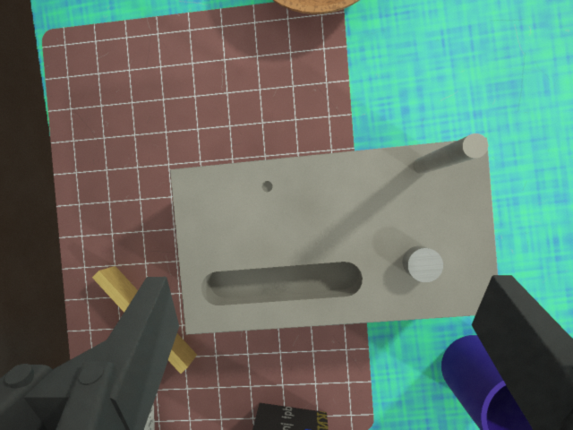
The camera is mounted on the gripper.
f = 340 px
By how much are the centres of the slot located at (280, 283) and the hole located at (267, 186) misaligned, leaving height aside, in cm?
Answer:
about 6.3 cm
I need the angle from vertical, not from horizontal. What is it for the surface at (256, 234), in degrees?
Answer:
about 90°
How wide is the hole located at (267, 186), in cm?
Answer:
about 0.7 cm
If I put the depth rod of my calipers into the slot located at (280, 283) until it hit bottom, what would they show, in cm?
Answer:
about 1.9 cm
